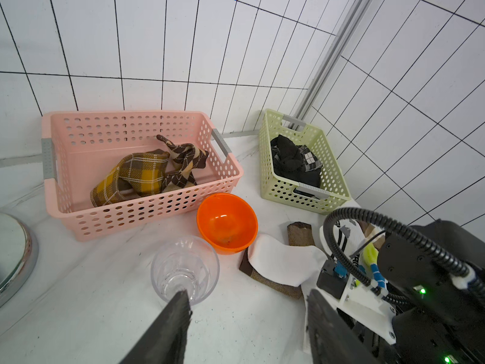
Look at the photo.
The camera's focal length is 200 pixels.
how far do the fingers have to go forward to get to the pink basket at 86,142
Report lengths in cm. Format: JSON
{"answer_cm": 33.0}
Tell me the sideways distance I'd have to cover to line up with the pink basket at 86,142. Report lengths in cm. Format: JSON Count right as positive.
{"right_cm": -30.4}
